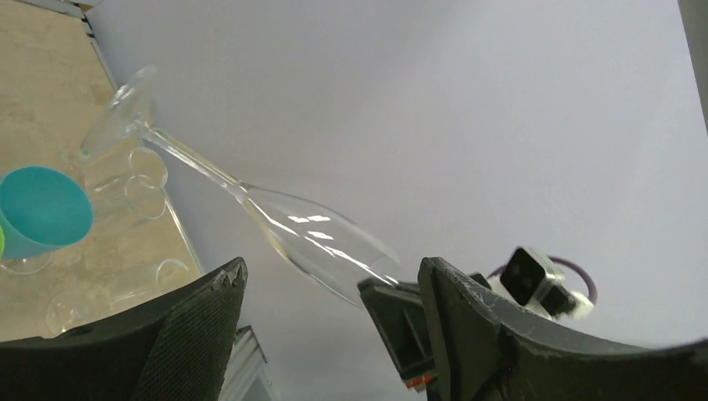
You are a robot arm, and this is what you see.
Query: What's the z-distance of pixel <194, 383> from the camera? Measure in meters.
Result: 0.100 m
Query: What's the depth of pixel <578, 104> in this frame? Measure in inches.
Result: 22.8 in
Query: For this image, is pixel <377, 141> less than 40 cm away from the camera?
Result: no
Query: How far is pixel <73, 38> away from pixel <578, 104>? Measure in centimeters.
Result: 87.9 cm
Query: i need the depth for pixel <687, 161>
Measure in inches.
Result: 22.2 in
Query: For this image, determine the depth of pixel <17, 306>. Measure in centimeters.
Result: 43.4 cm
